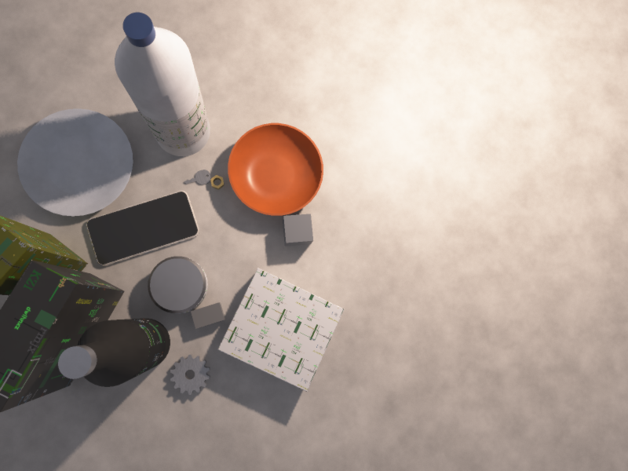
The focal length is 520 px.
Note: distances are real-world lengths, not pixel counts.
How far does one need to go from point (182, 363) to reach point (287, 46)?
0.541m

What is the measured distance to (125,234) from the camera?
2.625ft

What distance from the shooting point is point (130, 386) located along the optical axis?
77.7 cm

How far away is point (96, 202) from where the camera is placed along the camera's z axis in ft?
2.614

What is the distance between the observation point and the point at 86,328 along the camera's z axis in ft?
2.317

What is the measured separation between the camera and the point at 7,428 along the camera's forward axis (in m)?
0.752

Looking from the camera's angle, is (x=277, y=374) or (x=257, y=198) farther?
(x=257, y=198)

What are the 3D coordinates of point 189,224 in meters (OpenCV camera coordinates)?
(-0.194, -0.016, 0.812)

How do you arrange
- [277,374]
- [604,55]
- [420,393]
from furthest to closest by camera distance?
[604,55], [420,393], [277,374]

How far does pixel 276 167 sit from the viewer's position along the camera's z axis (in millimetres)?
844

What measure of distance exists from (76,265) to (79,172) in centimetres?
15.2

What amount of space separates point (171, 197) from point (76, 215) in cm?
14.1

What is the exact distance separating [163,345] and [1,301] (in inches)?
10.32

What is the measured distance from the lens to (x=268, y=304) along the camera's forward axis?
769 millimetres

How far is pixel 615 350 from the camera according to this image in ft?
2.823

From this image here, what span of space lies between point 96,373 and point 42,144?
1.394ft

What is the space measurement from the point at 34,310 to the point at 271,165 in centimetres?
40.8

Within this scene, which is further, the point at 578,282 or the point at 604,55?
the point at 604,55

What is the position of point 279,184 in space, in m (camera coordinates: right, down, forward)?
(-0.056, -0.083, 0.840)

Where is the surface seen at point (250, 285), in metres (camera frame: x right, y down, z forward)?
(-0.093, 0.074, 0.771)

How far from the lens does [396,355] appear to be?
823 mm

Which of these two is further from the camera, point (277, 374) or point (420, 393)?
point (420, 393)

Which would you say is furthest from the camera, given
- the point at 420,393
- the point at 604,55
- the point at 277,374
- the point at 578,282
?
the point at 604,55
